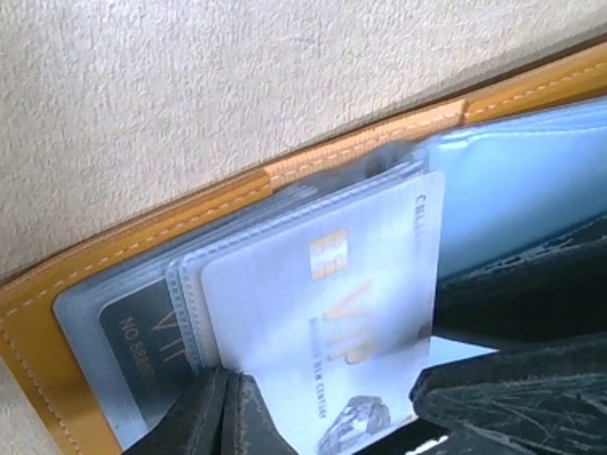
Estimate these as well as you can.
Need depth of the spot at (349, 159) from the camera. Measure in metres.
0.138
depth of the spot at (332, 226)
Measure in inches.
5.4
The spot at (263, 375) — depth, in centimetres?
15.3
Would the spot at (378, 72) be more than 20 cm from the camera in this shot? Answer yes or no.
no
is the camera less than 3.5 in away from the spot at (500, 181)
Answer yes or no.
no
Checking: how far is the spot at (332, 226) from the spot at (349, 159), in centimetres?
1.4
